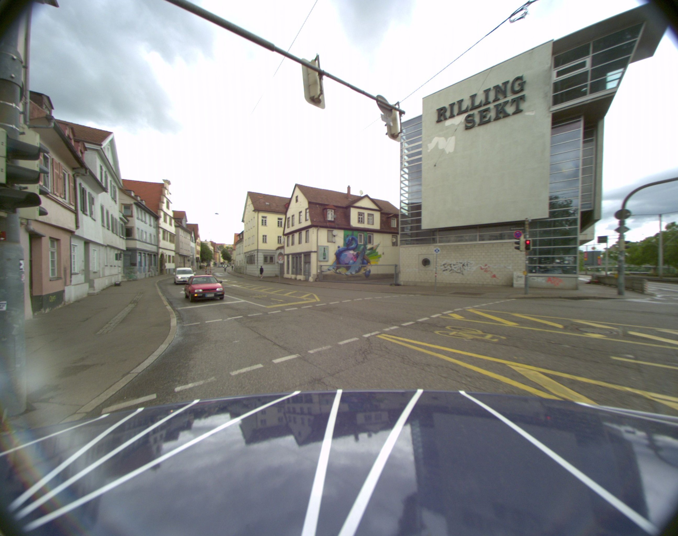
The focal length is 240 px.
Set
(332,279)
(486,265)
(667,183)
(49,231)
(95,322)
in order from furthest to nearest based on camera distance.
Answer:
(332,279) > (486,265) > (667,183) > (49,231) > (95,322)

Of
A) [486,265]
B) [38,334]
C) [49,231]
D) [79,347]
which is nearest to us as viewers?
[79,347]

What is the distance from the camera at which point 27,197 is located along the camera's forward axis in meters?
2.64

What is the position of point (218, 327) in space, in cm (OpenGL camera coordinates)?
(-381, -179, -745)

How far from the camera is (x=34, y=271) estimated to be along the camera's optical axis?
29.9ft

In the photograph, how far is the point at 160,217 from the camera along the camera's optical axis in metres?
37.6

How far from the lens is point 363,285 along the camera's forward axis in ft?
79.6

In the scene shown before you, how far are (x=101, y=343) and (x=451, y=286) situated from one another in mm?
20255

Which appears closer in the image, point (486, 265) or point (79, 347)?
point (79, 347)

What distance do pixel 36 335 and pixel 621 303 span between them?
860 inches

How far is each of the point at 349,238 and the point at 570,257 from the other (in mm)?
20864

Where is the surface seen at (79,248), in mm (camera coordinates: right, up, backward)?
(-15147, 1282, -13810)

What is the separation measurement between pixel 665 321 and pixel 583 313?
5.44 feet

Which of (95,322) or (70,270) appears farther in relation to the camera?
(70,270)

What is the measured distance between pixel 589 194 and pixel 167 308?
26150 millimetres

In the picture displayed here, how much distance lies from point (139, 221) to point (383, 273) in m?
32.3

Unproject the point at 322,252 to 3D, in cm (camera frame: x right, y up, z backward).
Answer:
(-218, 214, -2885)

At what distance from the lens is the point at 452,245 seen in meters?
19.4

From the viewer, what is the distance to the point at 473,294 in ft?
47.0

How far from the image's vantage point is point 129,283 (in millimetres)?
25278

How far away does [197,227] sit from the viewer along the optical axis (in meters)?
74.0

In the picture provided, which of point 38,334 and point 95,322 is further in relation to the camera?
point 95,322

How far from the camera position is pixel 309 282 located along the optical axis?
27784 millimetres
